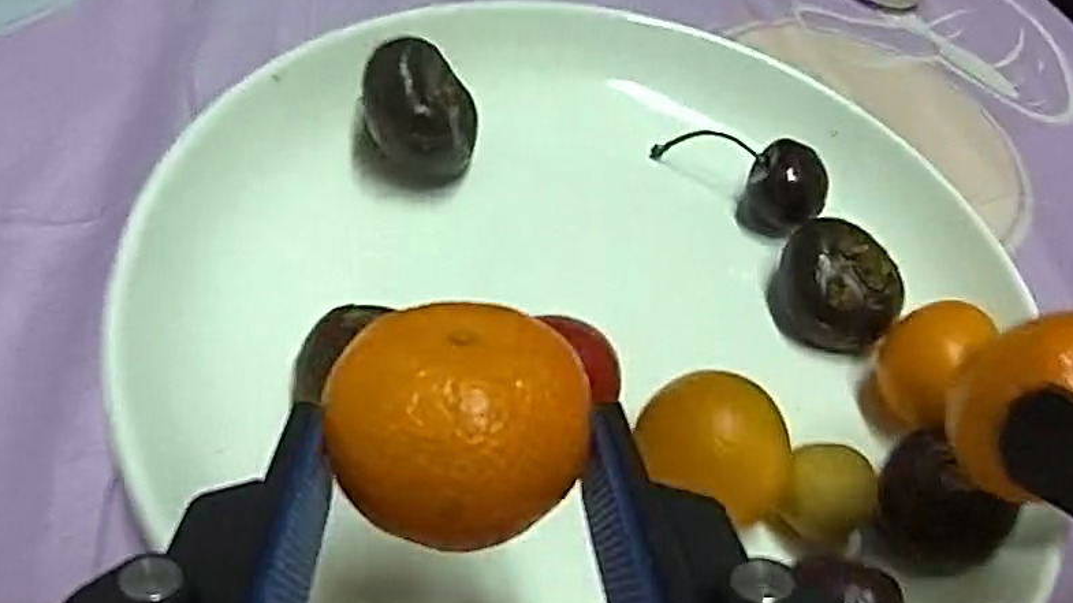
**Question:** If the mandarin @ 459,423 and the yellow fruit @ 830,486 were both pushed leftward across the camera's view, which of the mandarin @ 459,423 or the yellow fruit @ 830,486 would be in the lead?
**Answer:** The mandarin

**Question:** If the image were rotated by 180 degrees, would the cherry @ 781,185 lie to the right or left of the mandarin @ 459,423?
**Answer:** Left

**Question:** If this photo were placed immediately to the right of another photo, would the white plate @ 234,215 be closer to the join than to this photo's outer edge?
**Answer:** Yes

**Question:** After a vertical flip of this frame, where would the cherry @ 781,185 appear: right or left?
**Answer:** Right

**Question:** If a sensor reports each object's distance from the lens in meters, which reading would be lower, the mandarin @ 459,423 or the yellow fruit @ 830,486?
**Answer:** The mandarin

**Question:** Subtracting the camera distance of the yellow fruit @ 830,486 from that of the mandarin @ 459,423, is the result positive or negative?
**Answer:** Negative

